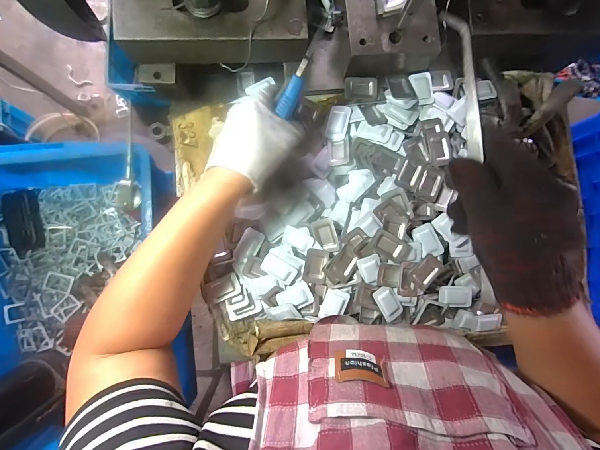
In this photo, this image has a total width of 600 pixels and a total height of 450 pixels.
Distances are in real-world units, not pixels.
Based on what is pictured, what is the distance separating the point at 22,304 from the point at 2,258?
0.310 ft

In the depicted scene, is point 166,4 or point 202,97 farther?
point 202,97

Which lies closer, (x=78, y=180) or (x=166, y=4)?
(x=166, y=4)

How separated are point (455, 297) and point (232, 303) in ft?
0.892

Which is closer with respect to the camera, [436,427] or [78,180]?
[436,427]

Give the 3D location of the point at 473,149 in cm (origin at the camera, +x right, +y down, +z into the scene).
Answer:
(16.6, -7.2, 26.5)

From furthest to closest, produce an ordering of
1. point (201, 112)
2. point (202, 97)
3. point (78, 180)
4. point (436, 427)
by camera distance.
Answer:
point (78, 180) > point (202, 97) > point (201, 112) > point (436, 427)

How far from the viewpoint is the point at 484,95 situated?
1.133 ft

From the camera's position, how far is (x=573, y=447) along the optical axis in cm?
18.9

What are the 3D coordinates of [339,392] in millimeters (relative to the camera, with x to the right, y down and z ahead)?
(31, 130, 216)

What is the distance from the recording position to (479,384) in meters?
0.215

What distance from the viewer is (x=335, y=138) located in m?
0.350

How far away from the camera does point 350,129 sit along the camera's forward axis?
35.0 cm

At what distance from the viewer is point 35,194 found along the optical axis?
1.744ft

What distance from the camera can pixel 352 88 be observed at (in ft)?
1.114

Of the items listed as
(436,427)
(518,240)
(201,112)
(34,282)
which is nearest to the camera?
(436,427)

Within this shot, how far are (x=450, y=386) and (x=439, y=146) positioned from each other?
0.824ft

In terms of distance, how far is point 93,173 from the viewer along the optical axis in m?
0.616

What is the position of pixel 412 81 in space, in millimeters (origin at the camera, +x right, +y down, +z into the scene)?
(139, -178, 342)

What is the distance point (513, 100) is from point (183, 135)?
0.392 m

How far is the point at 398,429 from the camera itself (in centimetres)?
19.1

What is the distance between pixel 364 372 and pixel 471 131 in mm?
240

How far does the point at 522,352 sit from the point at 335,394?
0.215 meters
